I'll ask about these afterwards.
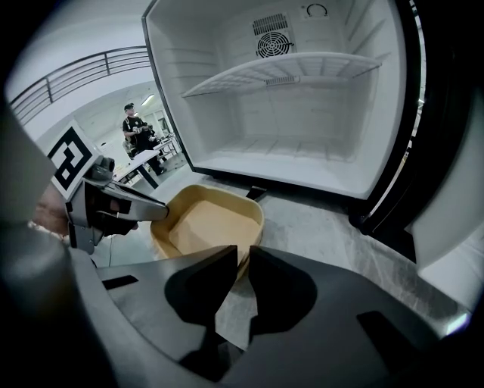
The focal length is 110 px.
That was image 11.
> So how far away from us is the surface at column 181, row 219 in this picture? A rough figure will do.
19 centimeters
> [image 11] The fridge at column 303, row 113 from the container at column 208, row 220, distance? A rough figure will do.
34 centimeters
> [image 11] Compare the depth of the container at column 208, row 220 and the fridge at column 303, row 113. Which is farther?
the fridge
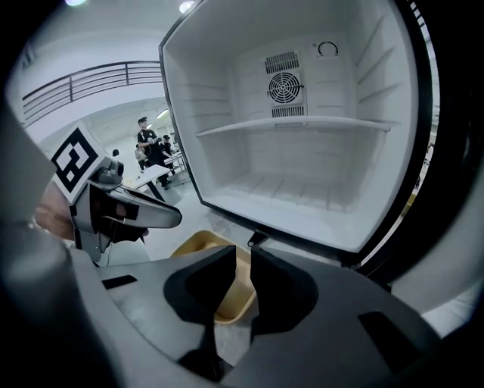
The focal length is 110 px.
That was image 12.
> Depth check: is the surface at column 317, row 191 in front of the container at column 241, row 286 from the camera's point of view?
no
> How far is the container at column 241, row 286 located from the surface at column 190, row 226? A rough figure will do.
23 centimeters
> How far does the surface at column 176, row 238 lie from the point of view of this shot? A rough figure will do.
29 centimeters
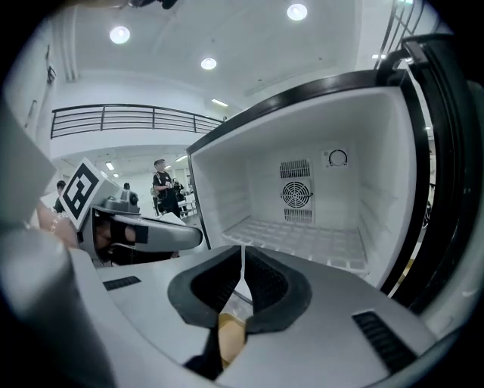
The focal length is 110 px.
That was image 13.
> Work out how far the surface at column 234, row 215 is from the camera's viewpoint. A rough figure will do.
38 centimeters
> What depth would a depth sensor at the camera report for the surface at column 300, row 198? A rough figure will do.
31 centimeters
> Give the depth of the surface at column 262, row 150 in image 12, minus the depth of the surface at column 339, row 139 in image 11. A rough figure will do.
13 centimeters
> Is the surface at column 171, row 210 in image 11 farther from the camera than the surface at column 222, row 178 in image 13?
no
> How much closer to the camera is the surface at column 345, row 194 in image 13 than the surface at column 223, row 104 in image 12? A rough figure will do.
6 centimeters
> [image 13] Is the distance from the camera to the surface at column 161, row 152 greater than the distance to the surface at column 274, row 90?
no
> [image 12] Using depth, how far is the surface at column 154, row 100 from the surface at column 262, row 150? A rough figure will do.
411 centimeters
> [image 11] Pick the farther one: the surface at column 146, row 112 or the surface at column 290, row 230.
the surface at column 146, row 112
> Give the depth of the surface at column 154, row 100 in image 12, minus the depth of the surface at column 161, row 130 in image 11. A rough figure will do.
-160 centimeters
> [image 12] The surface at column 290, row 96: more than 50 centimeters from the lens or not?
no
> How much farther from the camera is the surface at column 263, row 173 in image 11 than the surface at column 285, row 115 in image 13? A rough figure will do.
8 centimeters
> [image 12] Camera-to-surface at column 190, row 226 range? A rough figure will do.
32 centimeters
